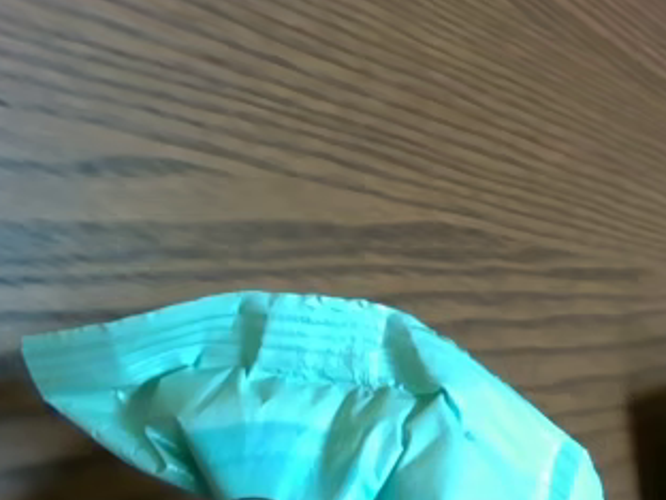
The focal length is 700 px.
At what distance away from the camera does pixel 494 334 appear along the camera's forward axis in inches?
8.03

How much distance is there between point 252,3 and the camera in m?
0.168

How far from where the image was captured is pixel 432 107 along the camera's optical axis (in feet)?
0.664

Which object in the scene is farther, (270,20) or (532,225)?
(532,225)

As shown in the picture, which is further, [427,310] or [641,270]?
[641,270]

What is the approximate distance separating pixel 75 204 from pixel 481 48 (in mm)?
141

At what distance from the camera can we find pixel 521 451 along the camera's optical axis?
0.262 ft

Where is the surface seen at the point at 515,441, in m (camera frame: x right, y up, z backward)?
(0.022, -0.023, -0.081)

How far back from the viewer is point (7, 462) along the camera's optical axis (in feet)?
0.391

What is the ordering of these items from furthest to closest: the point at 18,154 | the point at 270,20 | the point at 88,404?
the point at 270,20, the point at 18,154, the point at 88,404

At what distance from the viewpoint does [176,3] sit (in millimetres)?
155

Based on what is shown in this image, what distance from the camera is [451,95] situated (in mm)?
209

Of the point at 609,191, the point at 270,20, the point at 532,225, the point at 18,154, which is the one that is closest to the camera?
the point at 18,154

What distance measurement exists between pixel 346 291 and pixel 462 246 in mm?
47

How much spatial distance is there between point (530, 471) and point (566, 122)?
19.1cm

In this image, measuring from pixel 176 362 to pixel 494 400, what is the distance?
0.130 ft

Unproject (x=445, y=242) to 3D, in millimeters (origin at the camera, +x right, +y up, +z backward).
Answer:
(32, 2, -197)

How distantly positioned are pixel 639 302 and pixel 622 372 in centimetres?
3.1

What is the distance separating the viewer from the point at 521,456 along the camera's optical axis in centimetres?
8.0

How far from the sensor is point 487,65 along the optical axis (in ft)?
0.731

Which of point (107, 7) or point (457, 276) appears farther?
point (457, 276)

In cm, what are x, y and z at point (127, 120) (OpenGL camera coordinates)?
(-4.2, 2.6, -14.3)
